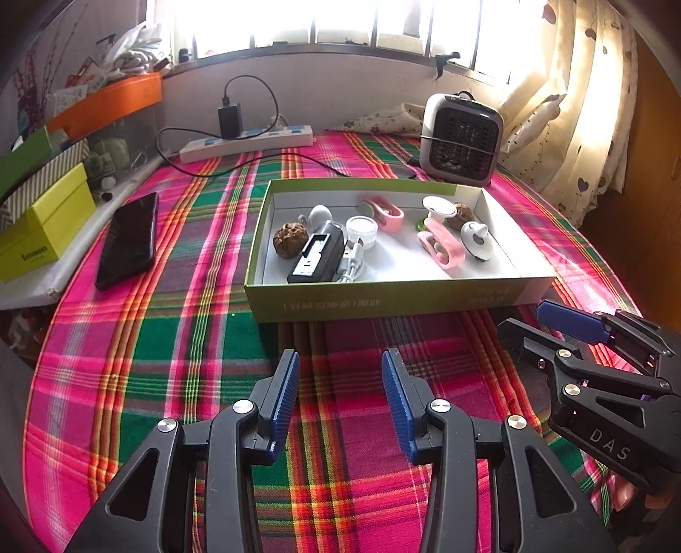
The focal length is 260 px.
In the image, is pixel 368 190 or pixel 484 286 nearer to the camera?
pixel 484 286

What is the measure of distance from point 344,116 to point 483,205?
429 mm

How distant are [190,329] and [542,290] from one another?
28.0cm

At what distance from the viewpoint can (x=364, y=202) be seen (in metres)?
0.246

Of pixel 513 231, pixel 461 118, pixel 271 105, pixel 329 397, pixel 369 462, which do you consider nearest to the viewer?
pixel 369 462

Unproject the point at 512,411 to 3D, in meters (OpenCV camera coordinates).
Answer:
(0.111, 0.079, 0.128)

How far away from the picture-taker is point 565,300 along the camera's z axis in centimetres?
19.7

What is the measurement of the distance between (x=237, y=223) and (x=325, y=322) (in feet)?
0.486

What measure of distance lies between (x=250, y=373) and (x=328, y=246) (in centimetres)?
10.3

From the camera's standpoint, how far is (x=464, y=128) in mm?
280

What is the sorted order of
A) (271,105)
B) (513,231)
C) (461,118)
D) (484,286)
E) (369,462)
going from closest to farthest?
1. (369,462)
2. (484,286)
3. (513,231)
4. (461,118)
5. (271,105)

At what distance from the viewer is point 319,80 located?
0.451m

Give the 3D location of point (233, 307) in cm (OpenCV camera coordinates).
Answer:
(-7.6, 1.3, 17.6)

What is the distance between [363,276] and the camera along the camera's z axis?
199mm

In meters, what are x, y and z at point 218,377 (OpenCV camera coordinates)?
(-0.074, 0.054, 0.141)

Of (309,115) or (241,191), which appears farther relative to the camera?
(309,115)

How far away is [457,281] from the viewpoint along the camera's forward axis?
0.503ft

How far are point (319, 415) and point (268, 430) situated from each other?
0.066m

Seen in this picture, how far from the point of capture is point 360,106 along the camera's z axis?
0.505 m

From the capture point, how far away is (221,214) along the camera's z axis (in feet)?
0.844

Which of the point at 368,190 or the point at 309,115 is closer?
the point at 368,190

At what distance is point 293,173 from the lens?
0.324 m

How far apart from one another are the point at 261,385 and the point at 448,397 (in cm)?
11.0
